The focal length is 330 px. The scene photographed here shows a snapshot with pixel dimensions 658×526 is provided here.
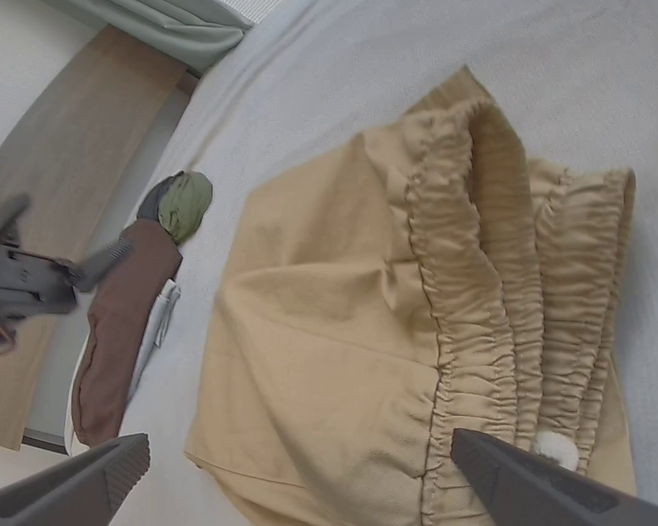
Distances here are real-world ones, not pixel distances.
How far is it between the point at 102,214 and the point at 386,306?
1035mm

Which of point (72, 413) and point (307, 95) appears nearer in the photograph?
point (307, 95)

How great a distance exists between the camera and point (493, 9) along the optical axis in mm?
207

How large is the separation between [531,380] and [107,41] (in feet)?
5.011

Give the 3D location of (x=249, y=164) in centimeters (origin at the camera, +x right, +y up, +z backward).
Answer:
(-9.9, 12.5, -39.3)

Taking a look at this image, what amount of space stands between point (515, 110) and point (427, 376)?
0.153 metres

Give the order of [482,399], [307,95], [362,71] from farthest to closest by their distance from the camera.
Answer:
[307,95] > [362,71] > [482,399]

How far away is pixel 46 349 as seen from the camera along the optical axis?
2.166 feet

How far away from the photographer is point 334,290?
0.158 metres

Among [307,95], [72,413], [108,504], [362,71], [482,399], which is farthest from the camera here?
[72,413]

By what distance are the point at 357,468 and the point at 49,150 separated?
116.4 centimetres

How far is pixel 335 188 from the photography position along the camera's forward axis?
182mm

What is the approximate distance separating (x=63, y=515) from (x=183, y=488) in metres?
0.235

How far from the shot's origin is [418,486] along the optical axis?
0.308 feet

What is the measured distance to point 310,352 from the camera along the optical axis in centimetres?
14.7

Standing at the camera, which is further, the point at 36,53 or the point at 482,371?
the point at 36,53

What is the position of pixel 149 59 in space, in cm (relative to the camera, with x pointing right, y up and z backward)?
(-69.8, 82.3, -105.8)

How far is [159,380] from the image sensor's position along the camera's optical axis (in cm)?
33.2

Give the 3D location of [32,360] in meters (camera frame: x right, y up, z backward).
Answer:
(-0.774, -0.253, -0.627)

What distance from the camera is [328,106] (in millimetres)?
315

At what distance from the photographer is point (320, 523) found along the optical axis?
0.386ft

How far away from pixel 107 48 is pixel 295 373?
56.51 inches

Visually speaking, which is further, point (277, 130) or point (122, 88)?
point (122, 88)
